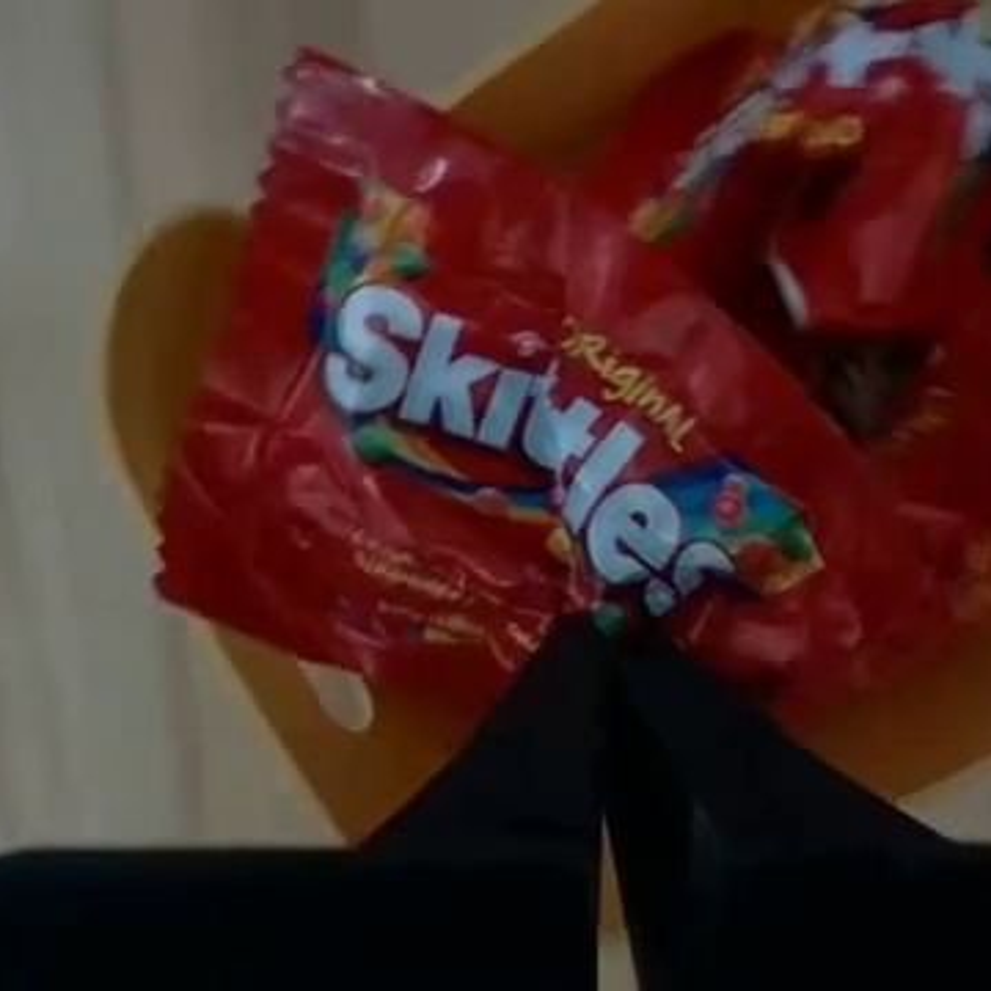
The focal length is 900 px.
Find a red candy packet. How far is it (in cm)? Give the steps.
Position in the image: (505, 444)
Opposite edges: (226, 330), (909, 543)
Apparent size = sqrt((909 - 226)^2 + (543 - 330)^2) = 715 px
Physical size: about 8.1 cm
Depth = focal length * physical size / apparent size = 900 * 8.1 / 715 = 10.2 cm
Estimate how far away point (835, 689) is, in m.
0.103
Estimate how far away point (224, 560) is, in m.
0.111
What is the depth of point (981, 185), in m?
0.101
